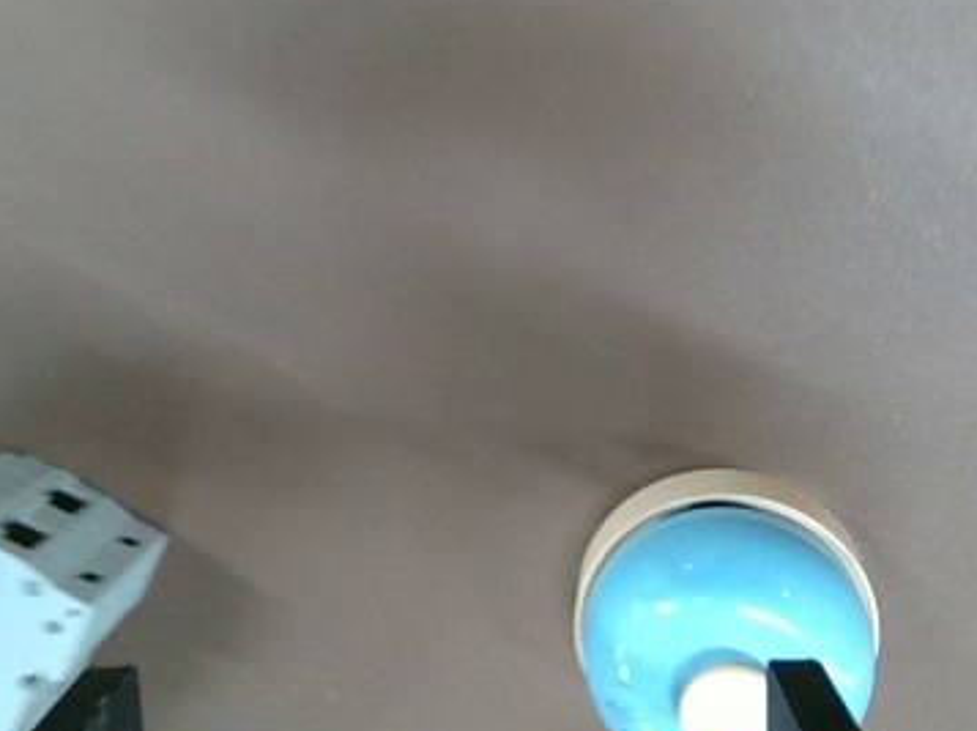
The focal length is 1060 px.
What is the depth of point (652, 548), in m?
0.213
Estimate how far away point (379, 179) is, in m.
0.225
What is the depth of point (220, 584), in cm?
25.1
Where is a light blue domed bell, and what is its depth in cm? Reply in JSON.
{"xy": [721, 570], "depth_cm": 20.7}
